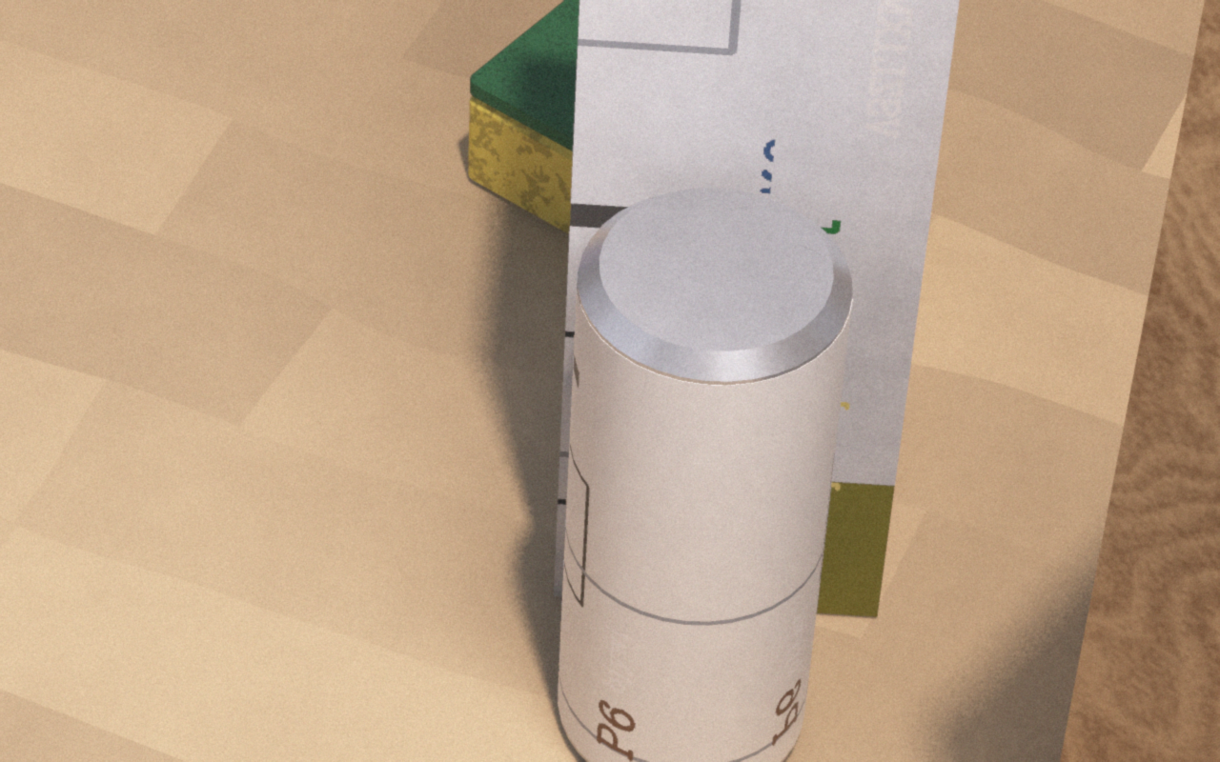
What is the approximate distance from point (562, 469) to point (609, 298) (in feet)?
0.331

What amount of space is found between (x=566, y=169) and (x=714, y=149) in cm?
16.6

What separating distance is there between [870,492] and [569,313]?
81 millimetres

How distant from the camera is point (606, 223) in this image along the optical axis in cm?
78.2

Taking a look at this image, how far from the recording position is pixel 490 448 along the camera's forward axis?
91.9 centimetres

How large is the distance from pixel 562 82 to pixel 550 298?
52 mm

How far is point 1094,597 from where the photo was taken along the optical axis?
699mm

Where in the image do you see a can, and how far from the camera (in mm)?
[699,477], 774 mm

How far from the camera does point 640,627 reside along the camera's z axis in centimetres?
80.9

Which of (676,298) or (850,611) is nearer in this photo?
(676,298)

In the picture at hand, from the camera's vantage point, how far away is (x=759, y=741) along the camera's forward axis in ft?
2.751

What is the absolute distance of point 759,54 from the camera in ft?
2.531

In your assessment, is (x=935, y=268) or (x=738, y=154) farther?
(x=935, y=268)

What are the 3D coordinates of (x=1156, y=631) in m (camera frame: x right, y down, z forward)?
(0.094, 0.043, 0.694)

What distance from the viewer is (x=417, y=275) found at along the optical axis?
0.957 m

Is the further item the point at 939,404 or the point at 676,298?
the point at 939,404

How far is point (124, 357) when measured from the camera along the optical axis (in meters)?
0.934

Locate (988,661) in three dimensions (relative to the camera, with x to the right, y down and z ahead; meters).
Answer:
(0.083, 0.061, 0.880)
